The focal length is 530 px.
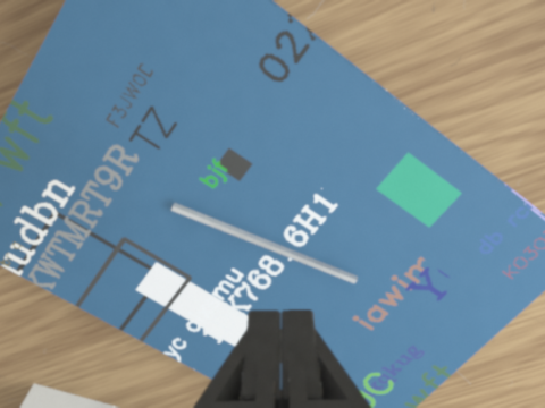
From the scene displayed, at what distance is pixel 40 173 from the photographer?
0.579ft

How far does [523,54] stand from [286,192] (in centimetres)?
9.3

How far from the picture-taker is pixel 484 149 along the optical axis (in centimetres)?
19.0

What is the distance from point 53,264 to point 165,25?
9.4 centimetres

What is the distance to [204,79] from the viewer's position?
16.3 centimetres

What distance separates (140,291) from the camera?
0.195 m

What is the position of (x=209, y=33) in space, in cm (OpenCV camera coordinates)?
(-1.9, -5.1, 15.7)

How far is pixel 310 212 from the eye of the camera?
0.181m

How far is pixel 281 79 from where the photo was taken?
0.534 ft

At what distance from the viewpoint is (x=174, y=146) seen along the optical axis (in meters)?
0.172

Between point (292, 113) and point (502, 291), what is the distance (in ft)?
0.342

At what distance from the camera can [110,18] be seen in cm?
15.6

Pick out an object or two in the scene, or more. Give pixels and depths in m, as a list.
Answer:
- book [259, 169]: 0.175 m

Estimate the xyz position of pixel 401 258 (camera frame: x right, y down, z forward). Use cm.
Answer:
(4.7, 2.0, 18.9)

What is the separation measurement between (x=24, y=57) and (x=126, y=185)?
55 mm
